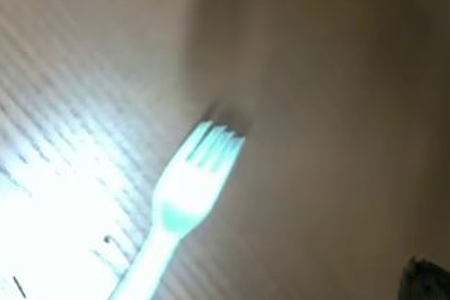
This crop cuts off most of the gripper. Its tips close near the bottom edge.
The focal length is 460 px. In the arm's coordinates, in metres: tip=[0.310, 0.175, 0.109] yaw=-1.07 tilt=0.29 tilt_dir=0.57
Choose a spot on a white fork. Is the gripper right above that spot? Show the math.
White fork: at (198, 168)
Spot straight below the gripper: (184, 156)
Error right in the image ≈ 0.006 m
Error up in the image ≈ -0.006 m
Image right, in the arm's axes = (cos(yaw), sin(yaw)) = (cos(-1.07), sin(-1.07)) = (0.480, -0.877)
Image up, in the arm's axes = (-sin(yaw), cos(yaw)) = (0.877, 0.480)
Move = error right × image right + error up × image up = 0.006 × (0.480, -0.877) + (-0.006) × (0.877, 0.480) = (-0.002, -0.008) m
Target = tip + move = (0.310, 0.175) + (-0.002, -0.008) = (0.308, 0.167) m
Length of the move = √((-0.002)² + (-0.008)²) = 0.008 m
Lined up (within 0.02 m)? 0.008 < 0.02, so yes
